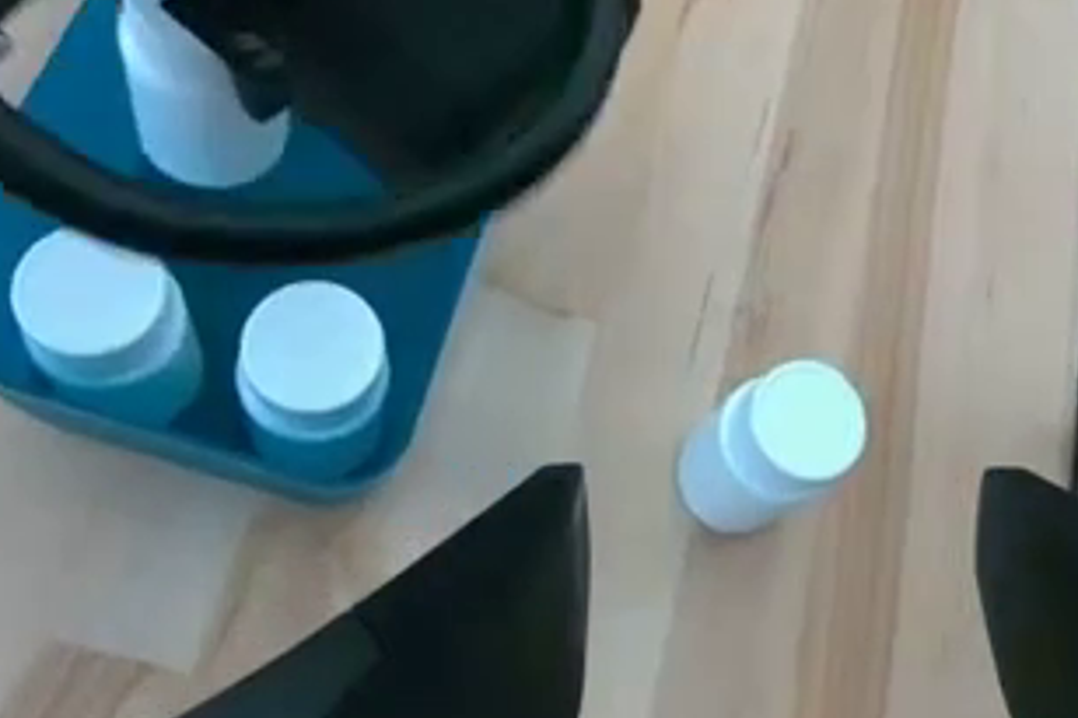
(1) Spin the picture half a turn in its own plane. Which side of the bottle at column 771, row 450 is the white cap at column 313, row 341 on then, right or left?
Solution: right
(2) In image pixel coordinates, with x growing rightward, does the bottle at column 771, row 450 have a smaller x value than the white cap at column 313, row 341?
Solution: no
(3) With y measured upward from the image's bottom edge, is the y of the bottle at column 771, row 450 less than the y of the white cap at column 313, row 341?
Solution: yes
